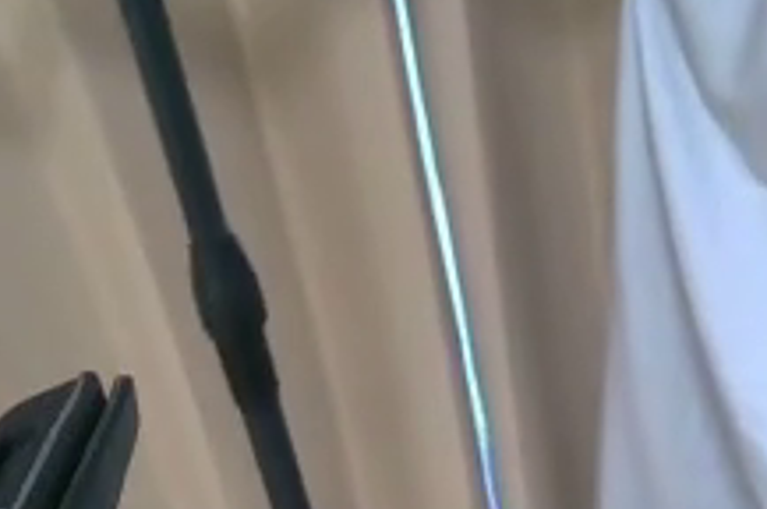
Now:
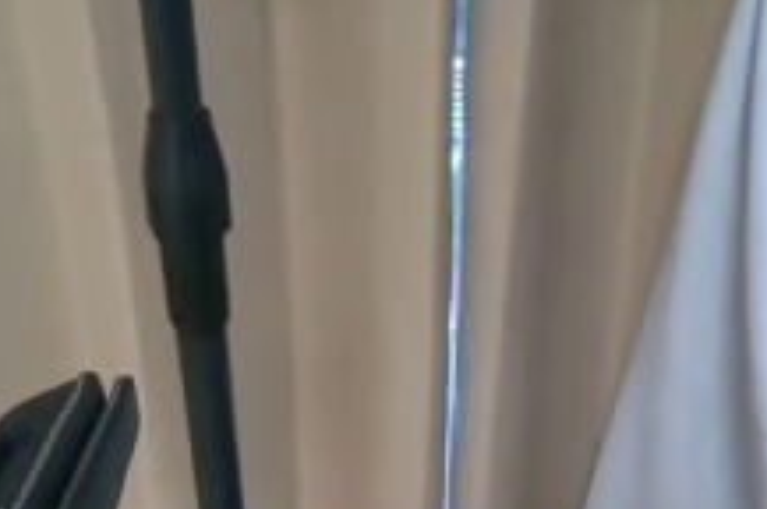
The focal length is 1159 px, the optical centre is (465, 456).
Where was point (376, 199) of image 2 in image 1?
[379, 270]
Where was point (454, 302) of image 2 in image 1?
[463, 343]
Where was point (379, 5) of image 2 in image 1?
[349, 110]
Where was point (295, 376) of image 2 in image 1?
[340, 435]
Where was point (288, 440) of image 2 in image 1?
[345, 492]
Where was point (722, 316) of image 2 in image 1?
[687, 308]
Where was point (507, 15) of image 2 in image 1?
[455, 97]
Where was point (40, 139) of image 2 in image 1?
[90, 279]
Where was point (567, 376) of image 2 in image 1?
[576, 386]
